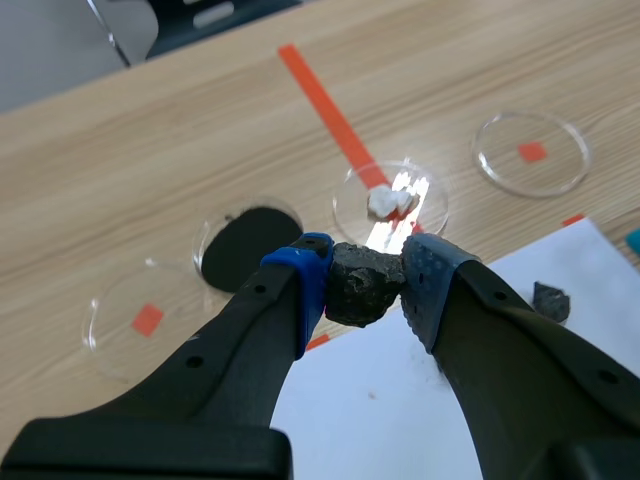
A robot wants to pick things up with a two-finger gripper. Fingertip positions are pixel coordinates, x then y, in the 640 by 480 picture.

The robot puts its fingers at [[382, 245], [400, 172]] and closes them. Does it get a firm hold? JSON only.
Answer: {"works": true}

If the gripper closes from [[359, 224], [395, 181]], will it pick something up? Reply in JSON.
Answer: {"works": true}

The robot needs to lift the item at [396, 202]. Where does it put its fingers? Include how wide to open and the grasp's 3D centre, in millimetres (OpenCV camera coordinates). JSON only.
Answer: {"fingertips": [[385, 174], [394, 238]], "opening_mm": 62, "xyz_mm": [53, -34, 315]}

